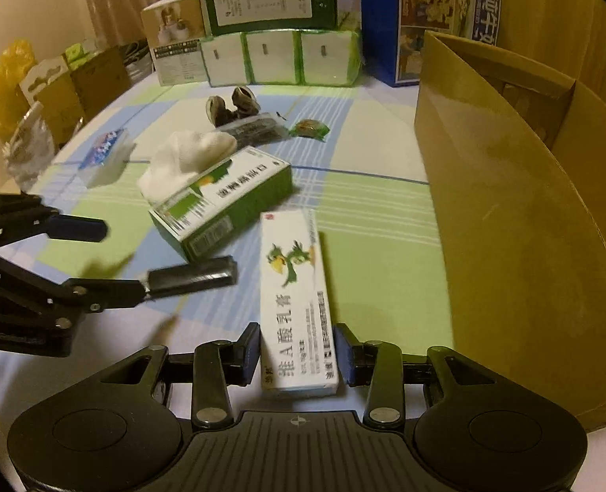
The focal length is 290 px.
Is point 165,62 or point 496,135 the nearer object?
point 496,135

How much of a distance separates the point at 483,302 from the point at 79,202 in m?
0.411

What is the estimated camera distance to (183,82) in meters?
0.483

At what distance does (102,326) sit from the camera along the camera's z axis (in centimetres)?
18.4

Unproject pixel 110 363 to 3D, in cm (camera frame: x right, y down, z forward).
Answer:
(-13.7, 8.2, 16.6)

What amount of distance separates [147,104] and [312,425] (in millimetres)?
570

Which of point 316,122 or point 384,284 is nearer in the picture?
point 384,284

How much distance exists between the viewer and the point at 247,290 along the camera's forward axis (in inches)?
7.96

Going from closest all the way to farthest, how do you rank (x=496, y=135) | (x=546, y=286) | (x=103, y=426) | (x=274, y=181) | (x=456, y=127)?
1. (x=103, y=426)
2. (x=546, y=286)
3. (x=496, y=135)
4. (x=456, y=127)
5. (x=274, y=181)

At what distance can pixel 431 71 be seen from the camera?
22.1 centimetres

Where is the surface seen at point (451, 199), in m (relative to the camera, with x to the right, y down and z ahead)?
(0.107, -0.035, 0.193)

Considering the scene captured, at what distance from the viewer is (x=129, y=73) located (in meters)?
1.097

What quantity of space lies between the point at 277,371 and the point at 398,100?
0.403 metres

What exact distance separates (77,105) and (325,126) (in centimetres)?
111.2

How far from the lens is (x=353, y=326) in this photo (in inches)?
7.12

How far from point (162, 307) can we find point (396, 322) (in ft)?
0.535

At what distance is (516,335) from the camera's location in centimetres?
9.3

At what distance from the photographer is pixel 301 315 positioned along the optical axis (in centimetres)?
13.9

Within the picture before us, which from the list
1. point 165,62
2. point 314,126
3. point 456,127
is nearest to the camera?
point 456,127

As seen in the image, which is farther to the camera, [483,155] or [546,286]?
[483,155]

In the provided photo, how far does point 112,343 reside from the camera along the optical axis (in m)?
0.176

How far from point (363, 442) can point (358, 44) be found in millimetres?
458

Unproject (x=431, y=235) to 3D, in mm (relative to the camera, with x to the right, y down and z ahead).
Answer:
(104, -9, 225)
